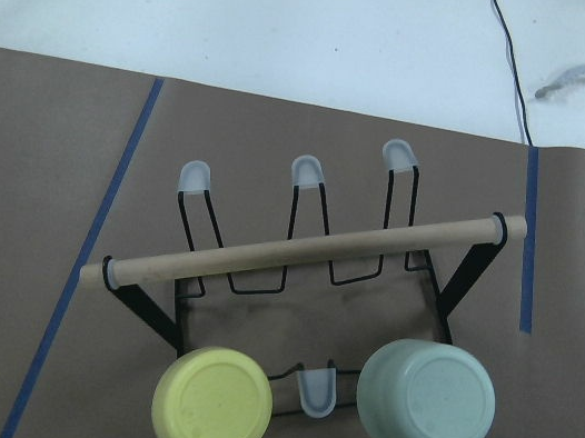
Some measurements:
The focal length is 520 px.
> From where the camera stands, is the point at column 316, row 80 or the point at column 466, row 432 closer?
That's the point at column 466, row 432.
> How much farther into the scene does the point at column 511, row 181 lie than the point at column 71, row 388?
That's about 7.2 cm.
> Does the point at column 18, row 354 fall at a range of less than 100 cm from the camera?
Yes
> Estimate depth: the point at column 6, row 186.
Its depth is about 51.9 cm.
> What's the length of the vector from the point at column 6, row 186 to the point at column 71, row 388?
21.6 cm or so.
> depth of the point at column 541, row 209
Approximately 49.1 cm.
